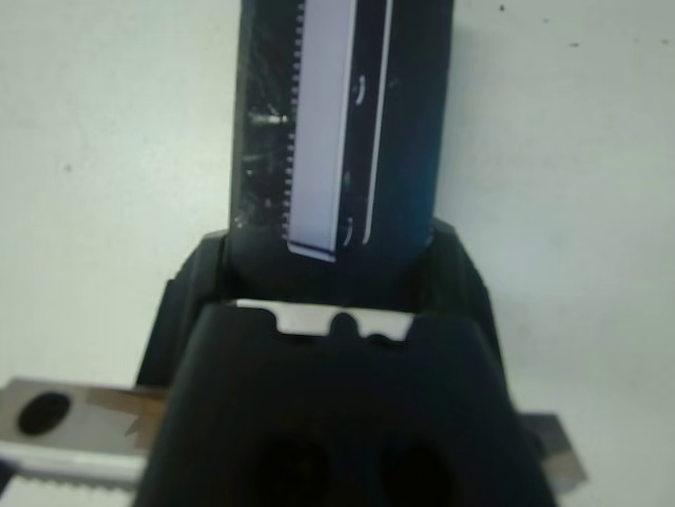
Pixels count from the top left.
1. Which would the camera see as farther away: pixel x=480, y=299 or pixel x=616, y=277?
Pixel x=616, y=277.
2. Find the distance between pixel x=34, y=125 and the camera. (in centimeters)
Approx. 12.7 cm.
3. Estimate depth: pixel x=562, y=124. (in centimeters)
Approx. 11.1 cm.
